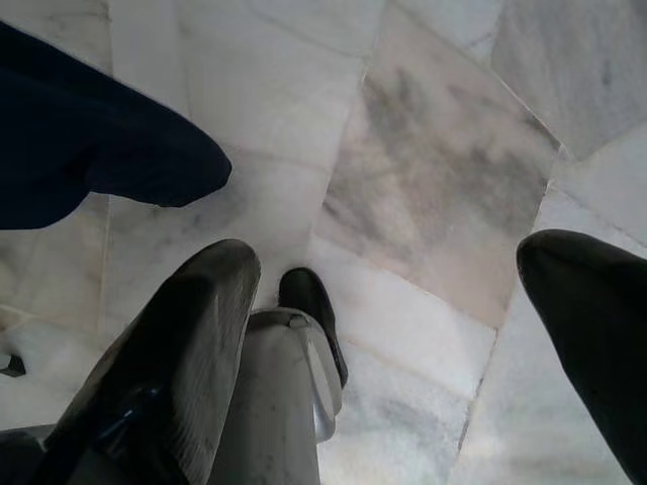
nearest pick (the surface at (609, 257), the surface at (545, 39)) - the surface at (609, 257)
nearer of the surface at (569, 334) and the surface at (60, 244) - the surface at (569, 334)
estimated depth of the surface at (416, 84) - 61.2 cm
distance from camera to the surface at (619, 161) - 60.4 cm
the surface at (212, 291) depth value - 7.1 cm
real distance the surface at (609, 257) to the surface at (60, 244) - 73.0 cm
